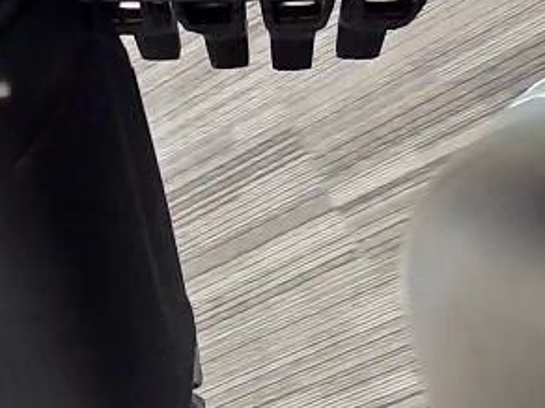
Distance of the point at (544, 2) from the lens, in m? about 0.557m
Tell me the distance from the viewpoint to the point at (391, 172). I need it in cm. about 62.1cm
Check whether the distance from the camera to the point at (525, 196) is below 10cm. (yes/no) no
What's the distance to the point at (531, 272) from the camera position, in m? about 0.188m
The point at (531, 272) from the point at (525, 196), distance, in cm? about 2.6cm
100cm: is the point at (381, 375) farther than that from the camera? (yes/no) no
